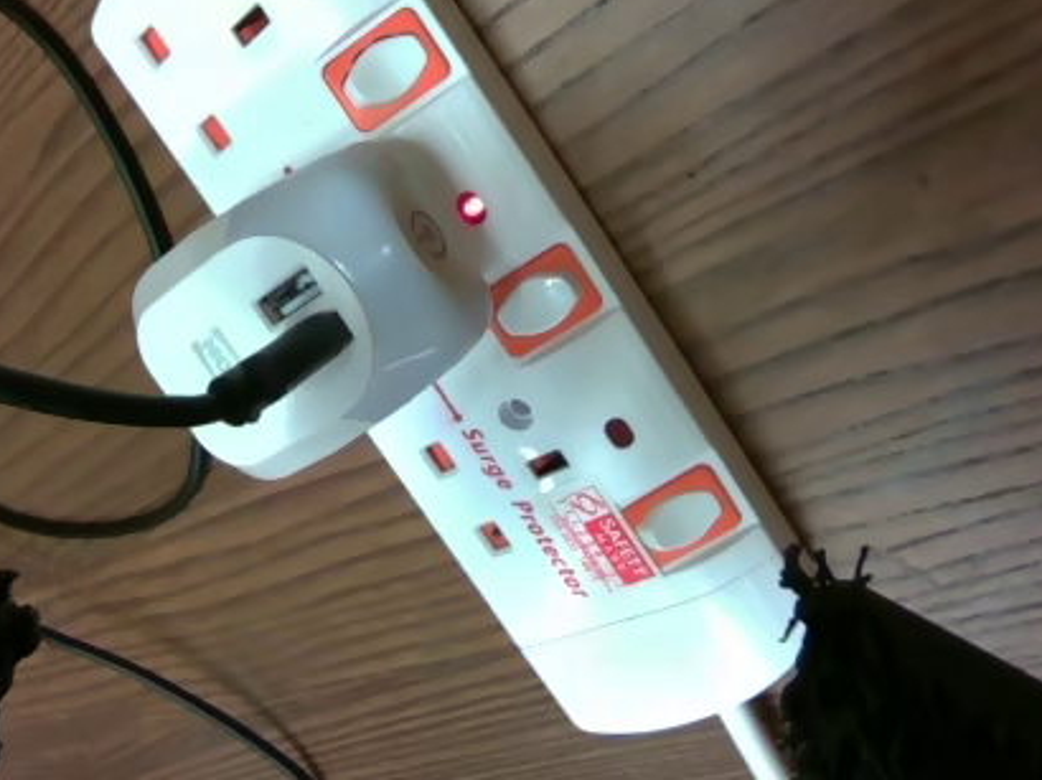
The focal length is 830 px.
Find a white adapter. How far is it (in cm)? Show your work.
Location: (336, 242)
Edges: (247, 200), (389, 413)
Span in the image = √((389 − 247)² + (413 − 200)²) = 256 px
Real span ≈ 4.5 cm
Distance from the camera = focal length × real span / span in the image = 830 × 4.5 / 256 = 14.6 cm
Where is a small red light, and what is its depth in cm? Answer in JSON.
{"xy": [473, 209], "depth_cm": 16.1}
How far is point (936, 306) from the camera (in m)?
0.16
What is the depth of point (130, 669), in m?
0.28
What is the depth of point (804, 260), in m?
0.17
